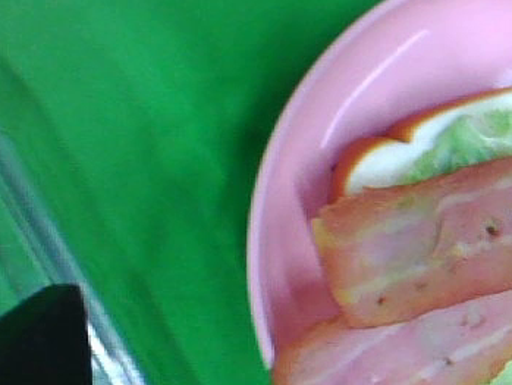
**Question:** Would you say the bacon at (500, 225) is left or right of the gripper? Answer in a sentence.
**Answer:** With the gripper as reference, the bacon at (500, 225) sits to the right.

**Question:** how far do I still have to push forward to be even with the bacon at (500, 225)
(Unit: cm) Answer in a sentence.
**Answer:** The axial distance from the jaws to the bacon at (500, 225) is 12.0 centimeters.

